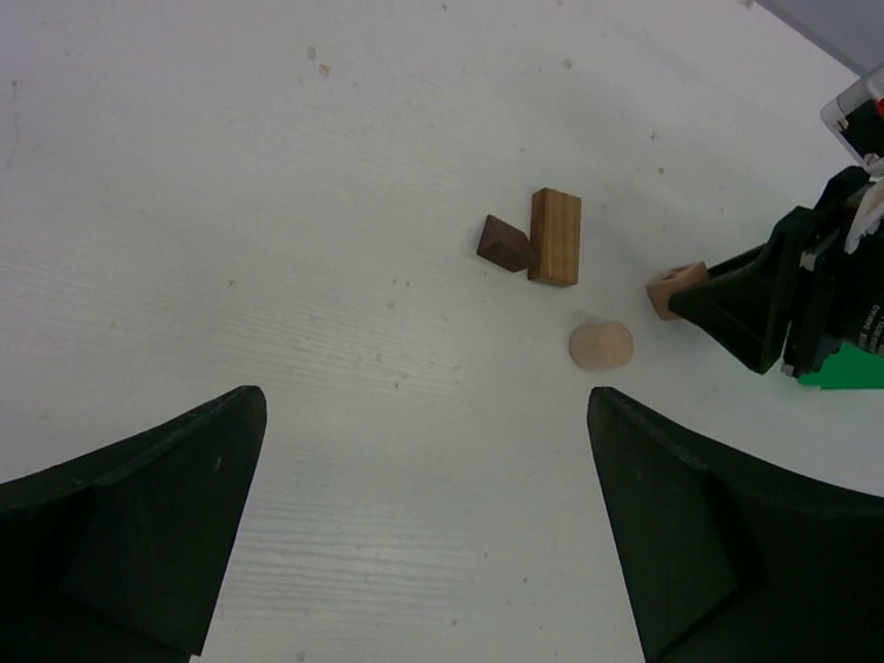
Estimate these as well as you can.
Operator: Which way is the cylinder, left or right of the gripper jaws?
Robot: right
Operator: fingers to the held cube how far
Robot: approx. 28.5 cm
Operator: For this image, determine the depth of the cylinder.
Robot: approx. 33.3 cm
